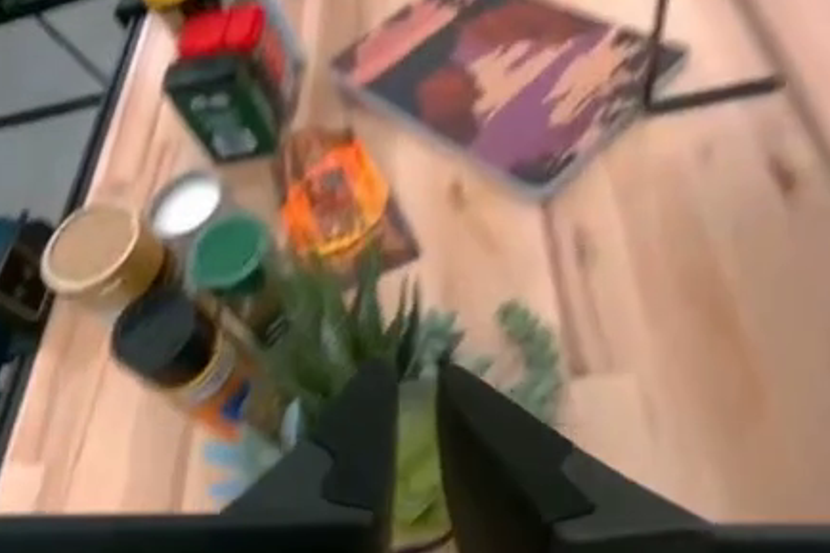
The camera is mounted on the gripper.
| lateral correction for the tan-lidded gold jar | 14cm left |
| the tan-lidded gold jar forward distance from tips along the approach axis | 21cm |
